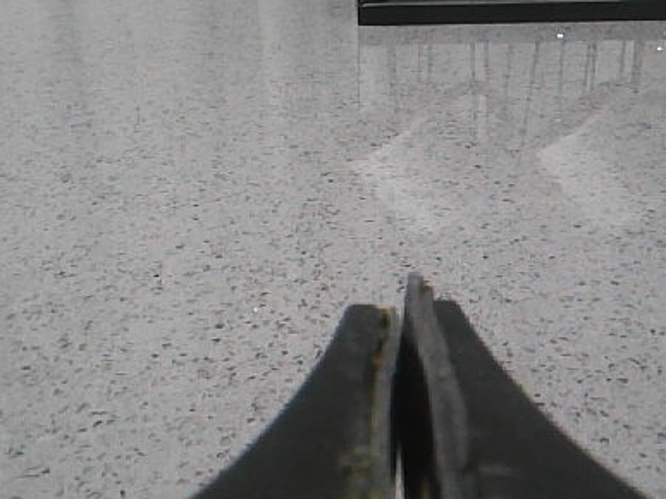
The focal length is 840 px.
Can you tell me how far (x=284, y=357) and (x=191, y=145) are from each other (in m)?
0.172

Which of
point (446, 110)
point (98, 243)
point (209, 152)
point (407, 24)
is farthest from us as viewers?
point (407, 24)

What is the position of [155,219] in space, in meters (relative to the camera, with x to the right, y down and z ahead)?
(-0.068, -0.012, 0.334)

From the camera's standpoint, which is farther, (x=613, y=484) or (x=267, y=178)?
(x=267, y=178)

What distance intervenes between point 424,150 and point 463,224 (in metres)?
0.073

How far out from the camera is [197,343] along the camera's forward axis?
26.3 cm

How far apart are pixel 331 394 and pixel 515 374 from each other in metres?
0.158

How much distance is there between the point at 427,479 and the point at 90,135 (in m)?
0.355

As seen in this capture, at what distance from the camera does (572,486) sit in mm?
74

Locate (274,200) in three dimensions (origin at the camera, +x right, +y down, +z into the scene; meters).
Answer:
(-0.024, -0.020, 0.345)

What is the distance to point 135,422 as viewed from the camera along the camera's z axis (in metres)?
0.234

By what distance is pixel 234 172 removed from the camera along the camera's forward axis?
369 mm

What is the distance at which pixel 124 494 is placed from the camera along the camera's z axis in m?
0.212

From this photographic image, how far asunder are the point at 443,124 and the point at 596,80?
11.4 cm

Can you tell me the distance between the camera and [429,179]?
0.357m

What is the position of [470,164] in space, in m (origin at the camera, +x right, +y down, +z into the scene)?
(0.061, -0.038, 0.369)

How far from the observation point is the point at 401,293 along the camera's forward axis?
0.281m

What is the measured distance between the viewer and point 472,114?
1.381 ft

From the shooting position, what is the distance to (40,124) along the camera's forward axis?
42.8 cm

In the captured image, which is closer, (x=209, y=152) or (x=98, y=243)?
(x=98, y=243)

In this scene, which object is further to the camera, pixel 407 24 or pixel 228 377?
pixel 407 24

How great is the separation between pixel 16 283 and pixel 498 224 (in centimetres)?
17.2

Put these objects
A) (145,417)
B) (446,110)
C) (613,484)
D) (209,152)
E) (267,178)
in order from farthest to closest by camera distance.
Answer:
(446,110)
(209,152)
(267,178)
(145,417)
(613,484)
